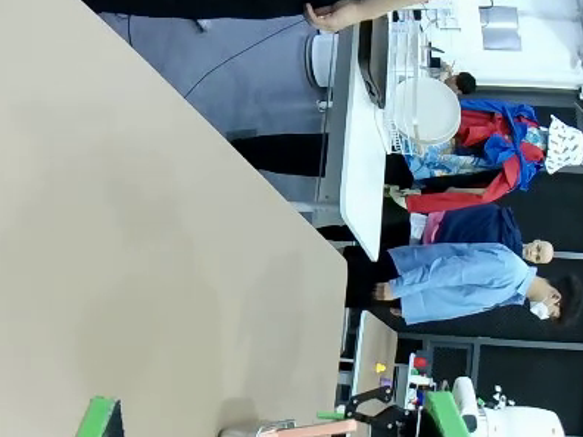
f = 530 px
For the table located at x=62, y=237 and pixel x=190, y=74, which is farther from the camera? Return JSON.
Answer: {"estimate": "pixel x=190, y=74"}
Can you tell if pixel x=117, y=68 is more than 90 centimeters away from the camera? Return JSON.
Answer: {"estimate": false}
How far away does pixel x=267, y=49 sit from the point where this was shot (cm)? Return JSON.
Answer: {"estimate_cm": 296.7}
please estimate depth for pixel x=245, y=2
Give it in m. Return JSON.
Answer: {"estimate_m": 1.187}
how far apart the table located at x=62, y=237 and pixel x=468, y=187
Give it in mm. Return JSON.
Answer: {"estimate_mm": 1888}
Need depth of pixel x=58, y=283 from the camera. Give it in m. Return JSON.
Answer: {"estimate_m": 0.384}
